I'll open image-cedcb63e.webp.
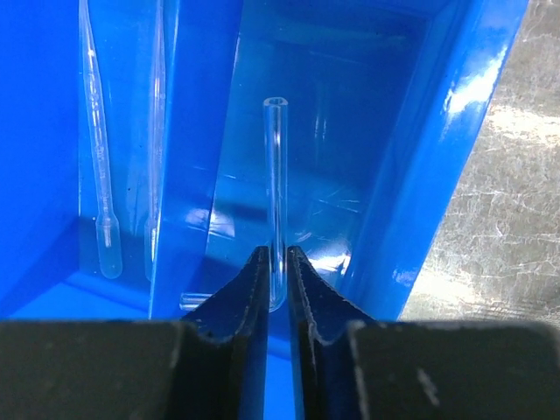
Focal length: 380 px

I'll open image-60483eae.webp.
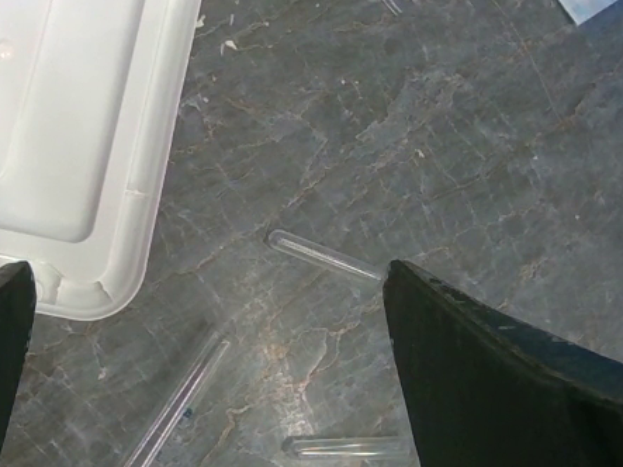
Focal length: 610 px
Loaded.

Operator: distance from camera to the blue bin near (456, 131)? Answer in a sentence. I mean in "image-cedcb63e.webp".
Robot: The blue bin near (456, 131) appears at a camera distance of 0.117 metres.
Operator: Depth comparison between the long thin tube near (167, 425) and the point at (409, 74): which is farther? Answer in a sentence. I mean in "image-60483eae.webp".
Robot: Of the pair the long thin tube near (167, 425) and the point at (409, 74), the one farther out is the point at (409, 74).
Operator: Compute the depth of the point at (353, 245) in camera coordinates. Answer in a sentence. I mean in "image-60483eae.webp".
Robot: The point at (353, 245) appears at a camera distance of 0.407 metres.
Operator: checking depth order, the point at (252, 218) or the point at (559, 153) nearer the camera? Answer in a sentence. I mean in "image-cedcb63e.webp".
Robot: Depth-wise, of the point at (252, 218) and the point at (559, 153), the nearer is the point at (559, 153).
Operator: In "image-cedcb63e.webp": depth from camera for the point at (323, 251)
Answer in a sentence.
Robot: From the lens, the point at (323, 251) is about 0.201 metres away.
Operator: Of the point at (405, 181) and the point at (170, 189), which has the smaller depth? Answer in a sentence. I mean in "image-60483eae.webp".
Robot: Of the point at (405, 181) and the point at (170, 189), the lower depth value goes to the point at (170, 189).
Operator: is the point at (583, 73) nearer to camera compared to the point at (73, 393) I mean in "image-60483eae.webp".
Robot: Nope
